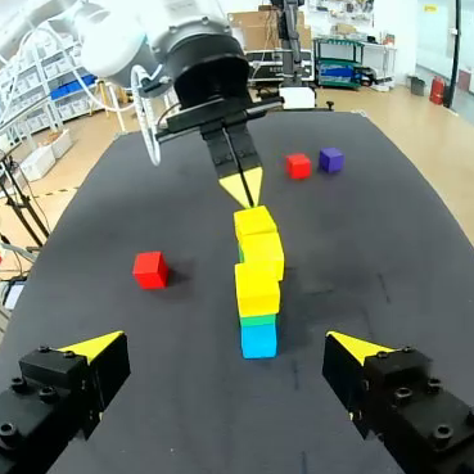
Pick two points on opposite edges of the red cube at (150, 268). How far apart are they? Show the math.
True span ≈ 4.1 cm
Endpoints: (150, 252), (150, 288)
Span in pixels = 288 - 252 = 36 px
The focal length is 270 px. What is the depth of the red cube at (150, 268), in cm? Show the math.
Depth = focal length × true span / span in pixels = 270 × 4.1 / 36 = 30.8 cm
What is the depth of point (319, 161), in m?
0.460
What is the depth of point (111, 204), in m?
0.434
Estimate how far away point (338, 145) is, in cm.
50.1
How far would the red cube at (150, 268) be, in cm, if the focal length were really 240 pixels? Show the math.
Depth = focal length × true span / span in pixels = 240 × 4.1 / 36 = 27.3 cm
